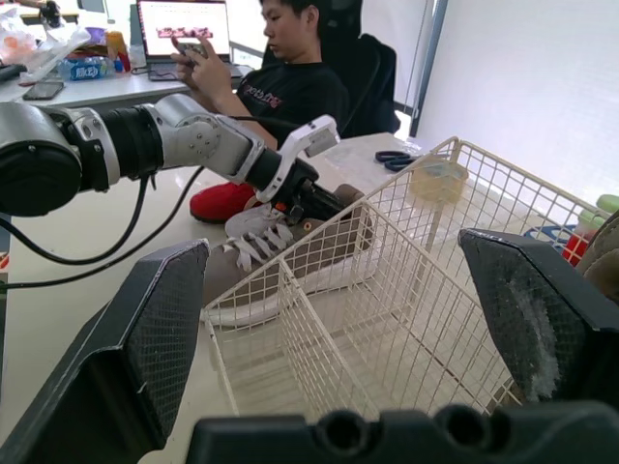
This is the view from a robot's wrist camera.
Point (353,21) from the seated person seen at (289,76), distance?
26.2 cm
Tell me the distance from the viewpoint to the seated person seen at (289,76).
103.2 cm
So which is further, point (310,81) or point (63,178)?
Point (310,81)
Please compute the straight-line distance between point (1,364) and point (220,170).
29.4 cm
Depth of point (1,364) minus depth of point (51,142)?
10.3 cm
